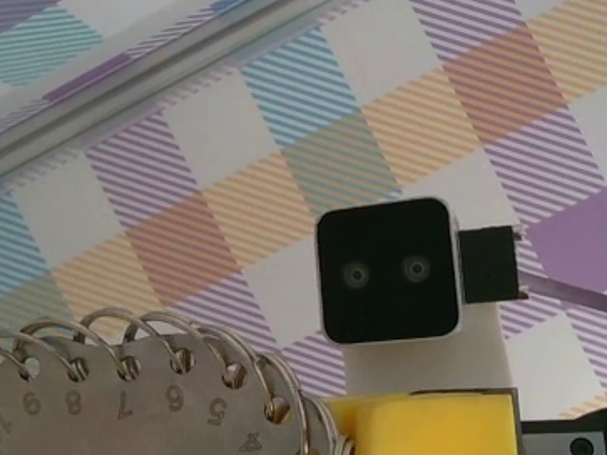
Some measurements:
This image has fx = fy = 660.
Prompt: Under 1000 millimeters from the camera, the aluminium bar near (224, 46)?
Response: yes

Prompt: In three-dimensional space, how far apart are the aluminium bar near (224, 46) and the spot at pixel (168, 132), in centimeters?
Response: 10.2 centimeters

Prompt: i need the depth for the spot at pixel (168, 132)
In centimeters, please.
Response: 66.0 centimeters

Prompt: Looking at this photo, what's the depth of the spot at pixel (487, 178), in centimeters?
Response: 62.5 centimeters

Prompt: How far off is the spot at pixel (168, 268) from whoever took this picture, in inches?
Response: 26.0 inches

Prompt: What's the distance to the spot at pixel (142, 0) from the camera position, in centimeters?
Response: 53.5 centimeters

